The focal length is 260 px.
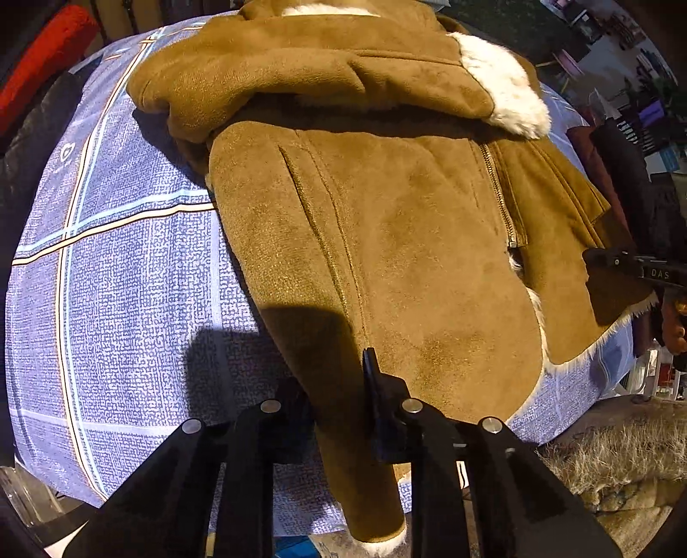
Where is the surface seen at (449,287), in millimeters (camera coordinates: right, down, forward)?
(72, -1, 170)

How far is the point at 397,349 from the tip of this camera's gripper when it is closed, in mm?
43

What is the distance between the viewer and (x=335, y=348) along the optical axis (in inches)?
4.36

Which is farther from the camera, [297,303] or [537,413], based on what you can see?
[537,413]

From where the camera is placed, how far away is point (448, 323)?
0.167 m

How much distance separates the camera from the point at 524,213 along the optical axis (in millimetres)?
197

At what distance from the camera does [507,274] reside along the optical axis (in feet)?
0.612

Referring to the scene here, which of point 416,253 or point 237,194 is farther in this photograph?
point 416,253

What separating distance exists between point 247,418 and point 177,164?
19.7cm

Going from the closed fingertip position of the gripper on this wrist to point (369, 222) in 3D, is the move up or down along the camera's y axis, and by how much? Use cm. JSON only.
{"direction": "up", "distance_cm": 7.6}

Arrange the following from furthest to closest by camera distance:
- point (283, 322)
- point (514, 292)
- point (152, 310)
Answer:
point (514, 292), point (152, 310), point (283, 322)

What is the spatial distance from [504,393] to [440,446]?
0.151m

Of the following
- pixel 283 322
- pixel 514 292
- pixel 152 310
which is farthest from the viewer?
pixel 514 292

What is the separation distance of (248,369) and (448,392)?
131 mm

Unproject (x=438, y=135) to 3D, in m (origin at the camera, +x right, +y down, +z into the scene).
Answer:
(0.085, -0.136, 0.195)

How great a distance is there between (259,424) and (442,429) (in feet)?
0.183

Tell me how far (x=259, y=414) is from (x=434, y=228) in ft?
0.516

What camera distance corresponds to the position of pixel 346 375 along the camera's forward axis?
10.7 cm

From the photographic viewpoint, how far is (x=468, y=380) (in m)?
0.161

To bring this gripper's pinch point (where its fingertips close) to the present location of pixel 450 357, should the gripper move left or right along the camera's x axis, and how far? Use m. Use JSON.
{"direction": "right", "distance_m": 0.072}

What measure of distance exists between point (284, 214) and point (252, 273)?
0.033 meters

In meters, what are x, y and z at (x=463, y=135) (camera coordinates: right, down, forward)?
(0.115, -0.147, 0.204)

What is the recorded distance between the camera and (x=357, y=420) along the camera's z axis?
0.098 metres

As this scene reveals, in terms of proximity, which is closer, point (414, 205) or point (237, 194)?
point (237, 194)

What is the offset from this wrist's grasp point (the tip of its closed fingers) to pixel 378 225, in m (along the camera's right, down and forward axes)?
(0.023, -0.075, 0.033)

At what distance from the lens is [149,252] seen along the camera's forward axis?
150 mm

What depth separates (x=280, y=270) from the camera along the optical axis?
0.118 metres
